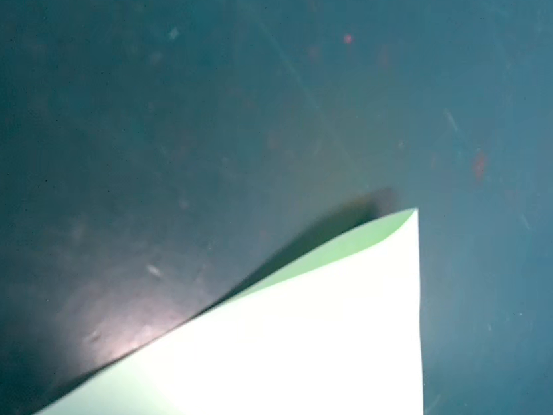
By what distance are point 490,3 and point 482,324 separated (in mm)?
81

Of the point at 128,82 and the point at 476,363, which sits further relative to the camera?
the point at 476,363

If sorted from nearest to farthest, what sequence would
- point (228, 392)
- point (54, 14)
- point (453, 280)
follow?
point (54, 14) < point (228, 392) < point (453, 280)

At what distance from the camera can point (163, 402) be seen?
0.234 ft

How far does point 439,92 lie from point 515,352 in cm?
9.8

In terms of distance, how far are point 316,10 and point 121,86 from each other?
3.5 cm

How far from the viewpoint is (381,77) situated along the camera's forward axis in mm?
89

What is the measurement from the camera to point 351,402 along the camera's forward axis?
0.100 metres

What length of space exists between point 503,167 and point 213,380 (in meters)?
0.093

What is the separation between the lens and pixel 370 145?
91 millimetres

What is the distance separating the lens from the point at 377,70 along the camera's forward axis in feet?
0.290

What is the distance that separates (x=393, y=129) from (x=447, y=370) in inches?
2.87

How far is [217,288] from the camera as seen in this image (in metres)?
0.075

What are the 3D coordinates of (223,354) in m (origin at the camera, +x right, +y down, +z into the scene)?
(-0.009, 0.024, 0.076)

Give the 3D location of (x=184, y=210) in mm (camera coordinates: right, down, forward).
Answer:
(-15, 1, 69)

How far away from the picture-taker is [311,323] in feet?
0.286

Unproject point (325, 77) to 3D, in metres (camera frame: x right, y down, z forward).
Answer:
(0.008, -0.021, 0.081)

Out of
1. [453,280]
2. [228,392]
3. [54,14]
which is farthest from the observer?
[453,280]

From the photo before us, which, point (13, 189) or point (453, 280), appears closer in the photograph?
point (13, 189)

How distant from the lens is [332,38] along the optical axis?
0.264ft

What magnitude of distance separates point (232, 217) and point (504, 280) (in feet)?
0.327

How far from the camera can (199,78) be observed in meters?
0.067

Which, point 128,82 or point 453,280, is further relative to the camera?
point 453,280
